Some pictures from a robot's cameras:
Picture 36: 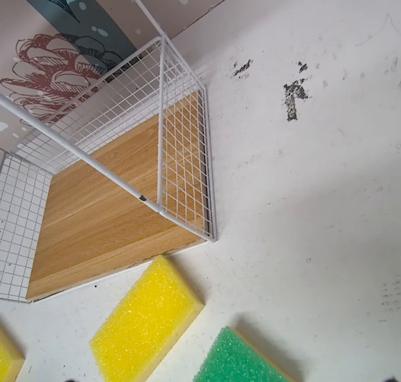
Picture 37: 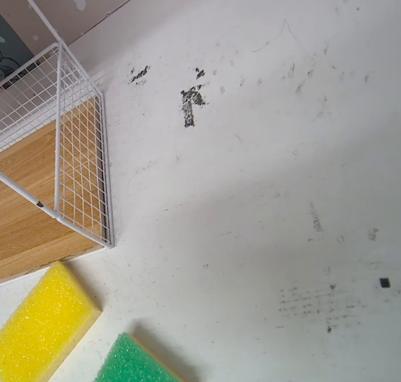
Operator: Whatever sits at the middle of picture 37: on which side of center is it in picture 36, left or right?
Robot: right
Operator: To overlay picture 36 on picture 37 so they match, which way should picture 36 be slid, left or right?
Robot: left
